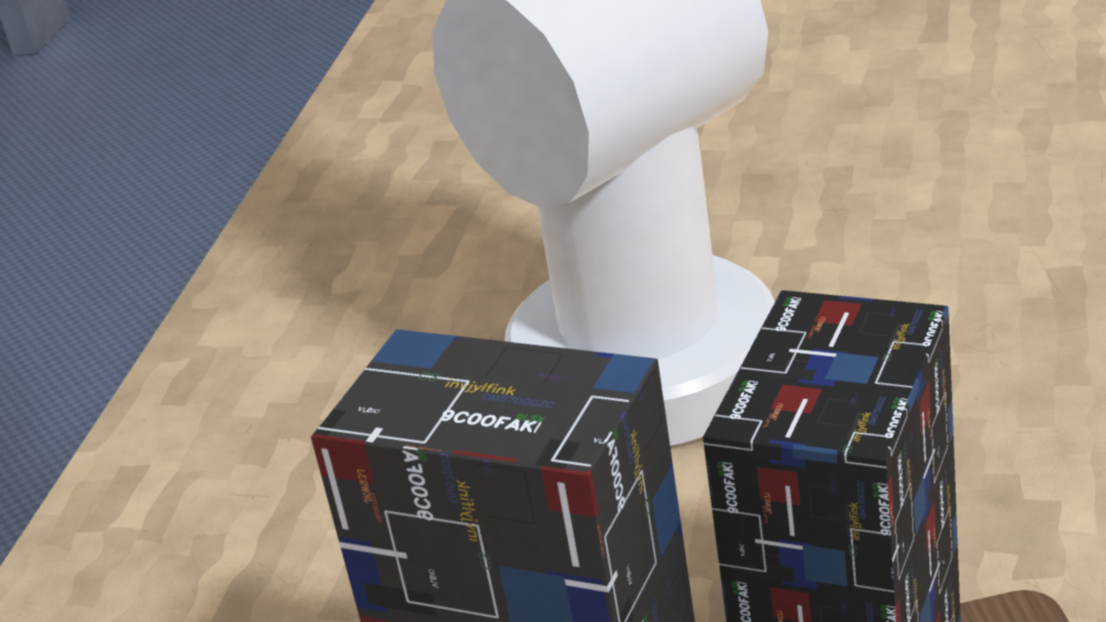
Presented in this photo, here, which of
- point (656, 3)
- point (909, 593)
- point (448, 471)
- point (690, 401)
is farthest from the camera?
point (690, 401)

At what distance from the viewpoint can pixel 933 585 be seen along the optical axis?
713 millimetres

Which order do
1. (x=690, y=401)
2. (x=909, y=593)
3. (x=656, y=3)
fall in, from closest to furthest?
(x=909, y=593) < (x=656, y=3) < (x=690, y=401)

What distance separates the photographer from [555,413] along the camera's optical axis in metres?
0.616

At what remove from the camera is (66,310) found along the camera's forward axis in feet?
8.132

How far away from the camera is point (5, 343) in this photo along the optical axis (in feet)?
7.975

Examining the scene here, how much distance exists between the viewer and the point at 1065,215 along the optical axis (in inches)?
40.62

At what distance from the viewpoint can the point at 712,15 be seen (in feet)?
2.746

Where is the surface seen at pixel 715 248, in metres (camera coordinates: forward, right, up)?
(1.057, 0.091, 0.035)

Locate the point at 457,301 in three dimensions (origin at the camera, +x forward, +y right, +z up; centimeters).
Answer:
(105.0, -5.3, 0.6)

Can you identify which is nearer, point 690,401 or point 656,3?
point 656,3

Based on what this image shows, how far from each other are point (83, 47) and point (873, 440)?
2.797m

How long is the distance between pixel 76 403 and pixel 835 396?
5.812 ft

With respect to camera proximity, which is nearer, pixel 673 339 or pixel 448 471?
pixel 448 471

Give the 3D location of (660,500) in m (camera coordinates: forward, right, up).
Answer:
(0.651, 0.037, -0.066)

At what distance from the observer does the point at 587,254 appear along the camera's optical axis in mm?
884

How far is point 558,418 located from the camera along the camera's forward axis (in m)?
0.613

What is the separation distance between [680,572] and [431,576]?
0.310 feet

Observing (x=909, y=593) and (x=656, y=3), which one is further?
(x=656, y=3)

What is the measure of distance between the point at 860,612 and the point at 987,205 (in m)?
0.445

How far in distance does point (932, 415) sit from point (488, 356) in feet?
0.541

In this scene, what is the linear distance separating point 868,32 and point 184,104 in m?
1.890

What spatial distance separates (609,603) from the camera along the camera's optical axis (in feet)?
2.018
